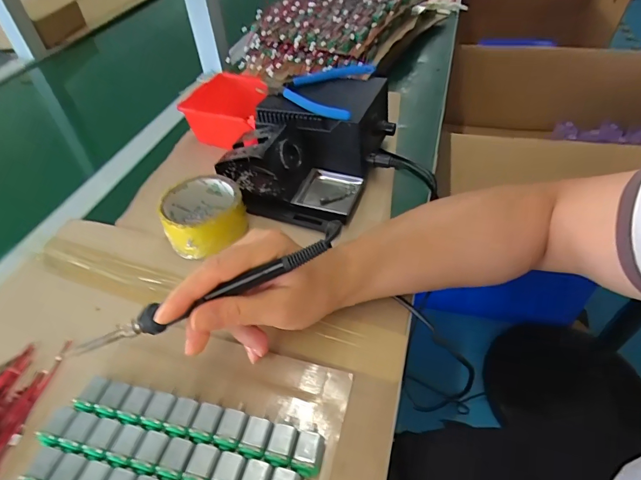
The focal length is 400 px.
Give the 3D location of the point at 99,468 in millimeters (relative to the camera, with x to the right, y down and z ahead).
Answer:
(-152, 157, 275)

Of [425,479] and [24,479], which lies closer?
[24,479]

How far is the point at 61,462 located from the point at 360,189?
37.5 cm

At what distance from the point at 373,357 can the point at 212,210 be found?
25.8 cm

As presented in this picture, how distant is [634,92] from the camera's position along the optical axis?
1.084 metres

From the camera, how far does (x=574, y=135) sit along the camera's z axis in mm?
1127

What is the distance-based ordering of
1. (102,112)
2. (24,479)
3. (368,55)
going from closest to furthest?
(24,479), (368,55), (102,112)

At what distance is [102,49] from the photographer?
105.6cm

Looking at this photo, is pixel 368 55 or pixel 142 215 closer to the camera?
pixel 142 215

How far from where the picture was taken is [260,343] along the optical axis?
1.051 ft

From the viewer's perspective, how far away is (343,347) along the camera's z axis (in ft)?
1.143

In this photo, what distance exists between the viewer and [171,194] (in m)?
0.432

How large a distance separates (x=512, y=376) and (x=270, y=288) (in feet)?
3.084

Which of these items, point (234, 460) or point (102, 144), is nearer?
point (234, 460)

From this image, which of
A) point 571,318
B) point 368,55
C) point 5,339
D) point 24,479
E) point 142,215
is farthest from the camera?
point 571,318

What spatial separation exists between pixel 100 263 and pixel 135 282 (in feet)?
0.171

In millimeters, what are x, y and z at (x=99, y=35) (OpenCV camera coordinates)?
(-579, -536, 1049)

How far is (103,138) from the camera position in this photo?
1.040 m

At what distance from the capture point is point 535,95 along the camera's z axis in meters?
1.119

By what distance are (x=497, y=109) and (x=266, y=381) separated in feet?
3.706

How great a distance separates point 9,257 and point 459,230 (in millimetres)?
465

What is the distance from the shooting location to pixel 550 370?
98.6 centimetres

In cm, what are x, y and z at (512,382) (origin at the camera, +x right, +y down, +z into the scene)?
(48.4, 35.9, 101.1)
